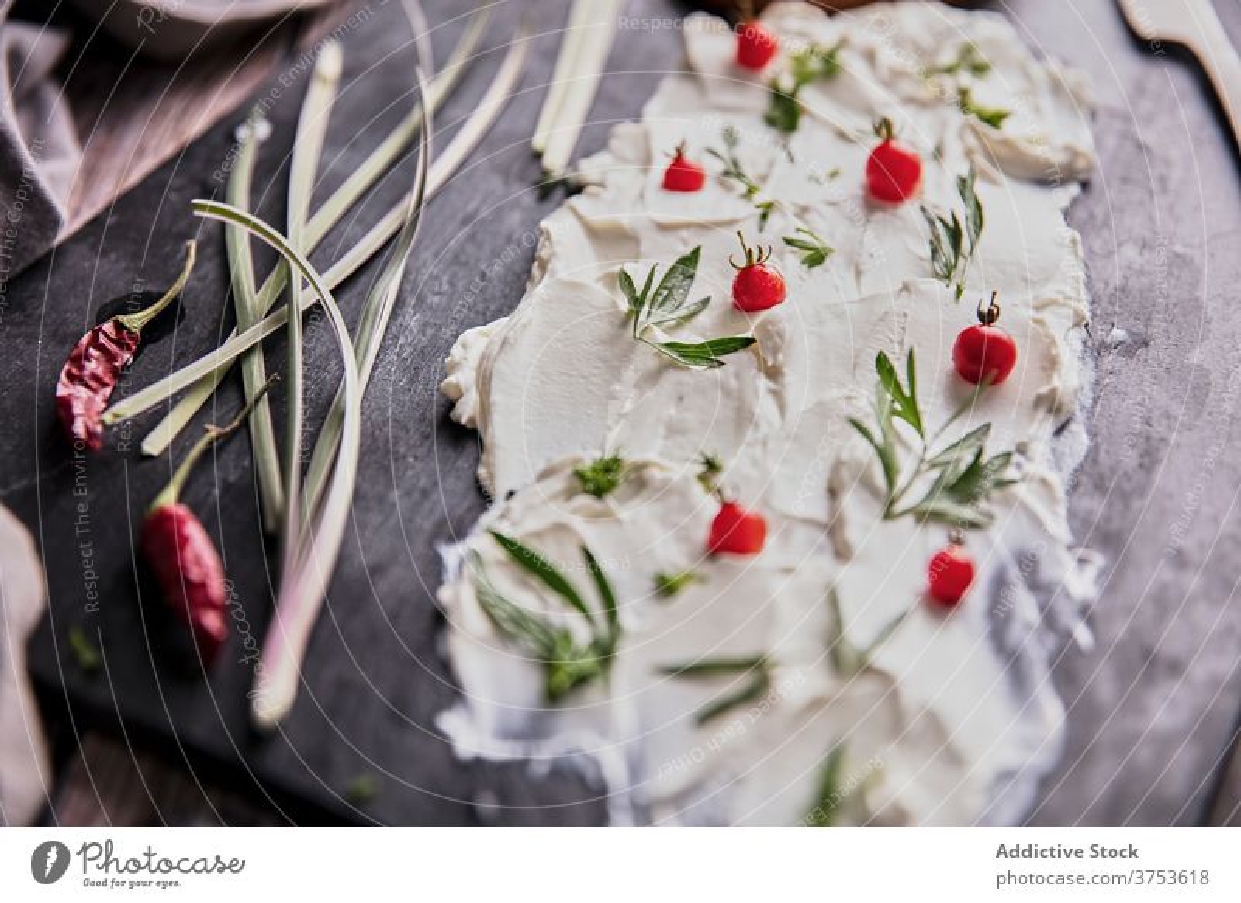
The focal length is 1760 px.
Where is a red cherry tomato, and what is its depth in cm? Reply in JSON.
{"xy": [985, 349], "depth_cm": 46.4}
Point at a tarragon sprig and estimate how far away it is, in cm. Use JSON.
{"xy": [939, 467], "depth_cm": 45.5}
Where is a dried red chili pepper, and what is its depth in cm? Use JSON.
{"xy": [190, 551], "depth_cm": 44.2}
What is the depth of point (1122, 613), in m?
0.444
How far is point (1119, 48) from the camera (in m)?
0.557
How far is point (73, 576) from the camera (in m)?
0.445
